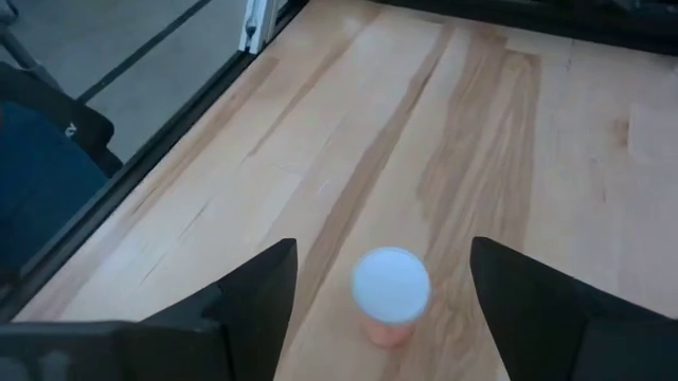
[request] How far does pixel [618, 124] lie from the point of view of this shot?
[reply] 221mm
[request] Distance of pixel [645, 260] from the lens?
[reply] 172mm
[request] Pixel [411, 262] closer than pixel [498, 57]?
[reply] yep
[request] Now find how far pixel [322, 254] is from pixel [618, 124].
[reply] 209mm
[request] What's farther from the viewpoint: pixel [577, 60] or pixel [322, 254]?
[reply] pixel [577, 60]
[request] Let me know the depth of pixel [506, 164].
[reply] 211mm
